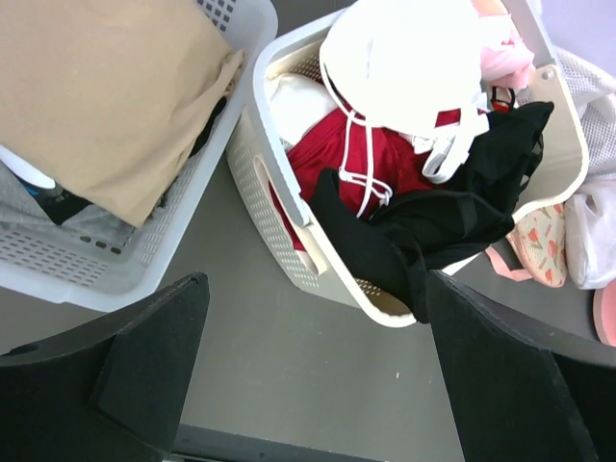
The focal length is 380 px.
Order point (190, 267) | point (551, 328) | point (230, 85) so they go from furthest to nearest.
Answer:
1. point (190, 267)
2. point (230, 85)
3. point (551, 328)

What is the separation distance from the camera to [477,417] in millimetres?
101

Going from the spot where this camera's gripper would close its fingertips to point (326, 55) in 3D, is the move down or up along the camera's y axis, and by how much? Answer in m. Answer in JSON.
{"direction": "up", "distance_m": 0.162}

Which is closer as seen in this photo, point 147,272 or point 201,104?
point 147,272

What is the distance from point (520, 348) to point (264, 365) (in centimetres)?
42.7

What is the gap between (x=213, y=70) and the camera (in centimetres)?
36.9

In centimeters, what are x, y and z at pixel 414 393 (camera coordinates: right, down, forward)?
(15.1, 24.0, 55.5)

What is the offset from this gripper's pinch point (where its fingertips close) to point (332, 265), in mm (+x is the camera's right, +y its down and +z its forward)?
(15, 7, 149)

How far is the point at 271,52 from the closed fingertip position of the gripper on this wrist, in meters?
0.211

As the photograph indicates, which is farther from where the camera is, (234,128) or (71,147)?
(234,128)

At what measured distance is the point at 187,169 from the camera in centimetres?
36.8

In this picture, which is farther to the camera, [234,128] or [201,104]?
[234,128]

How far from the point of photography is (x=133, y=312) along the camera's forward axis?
0.101 meters

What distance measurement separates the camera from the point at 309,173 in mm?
321

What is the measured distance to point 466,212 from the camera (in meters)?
0.297

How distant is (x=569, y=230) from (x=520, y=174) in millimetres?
323

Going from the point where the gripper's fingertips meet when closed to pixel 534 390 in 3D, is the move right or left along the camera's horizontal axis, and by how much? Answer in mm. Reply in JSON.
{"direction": "right", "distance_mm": 43}

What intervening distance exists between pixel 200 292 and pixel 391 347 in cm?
45.6

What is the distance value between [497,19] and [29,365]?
45.6 cm

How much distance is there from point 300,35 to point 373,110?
0.086m

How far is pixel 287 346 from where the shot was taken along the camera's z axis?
0.482m

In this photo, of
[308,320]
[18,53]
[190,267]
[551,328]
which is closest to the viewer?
[551,328]

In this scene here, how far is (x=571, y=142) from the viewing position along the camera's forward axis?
0.450m

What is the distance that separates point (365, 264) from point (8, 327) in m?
0.359

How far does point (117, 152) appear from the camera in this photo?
0.335m

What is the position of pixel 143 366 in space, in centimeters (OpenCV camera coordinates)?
(-4.3, 3.4, 9.6)

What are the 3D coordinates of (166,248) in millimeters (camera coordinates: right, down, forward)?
(-129, 15, 330)
